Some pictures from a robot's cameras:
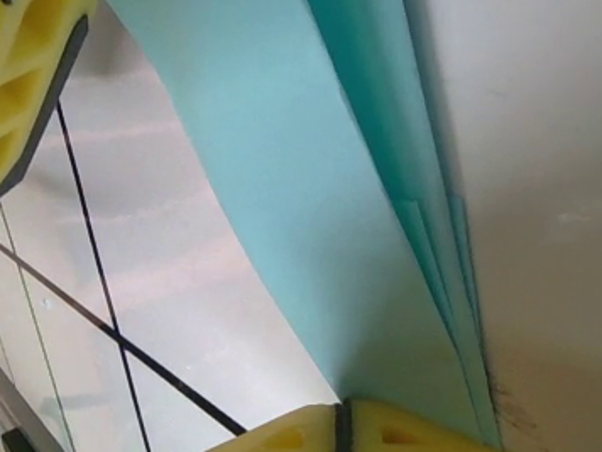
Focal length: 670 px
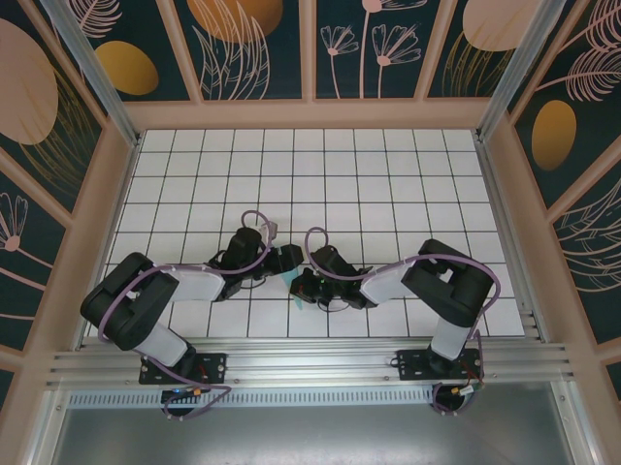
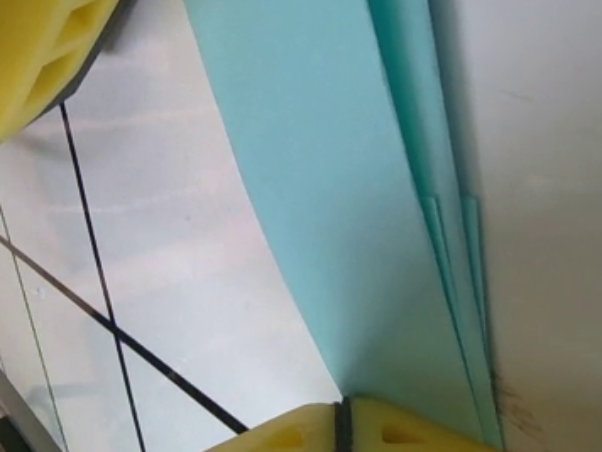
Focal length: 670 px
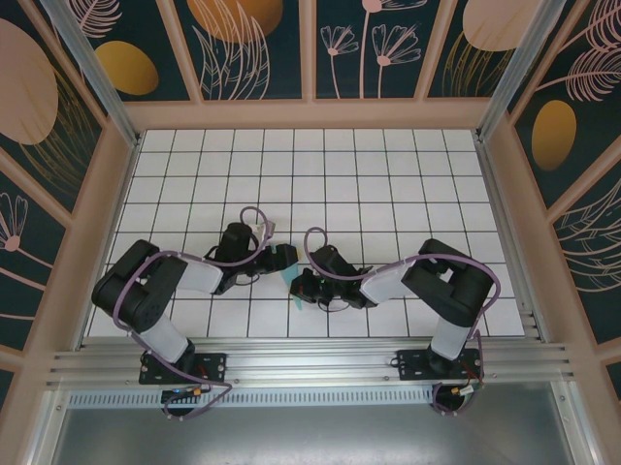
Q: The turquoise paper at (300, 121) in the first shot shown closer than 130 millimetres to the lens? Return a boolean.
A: true
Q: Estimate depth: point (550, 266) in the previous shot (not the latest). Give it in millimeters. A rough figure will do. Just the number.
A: 63
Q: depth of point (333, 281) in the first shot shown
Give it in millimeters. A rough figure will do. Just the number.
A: 89
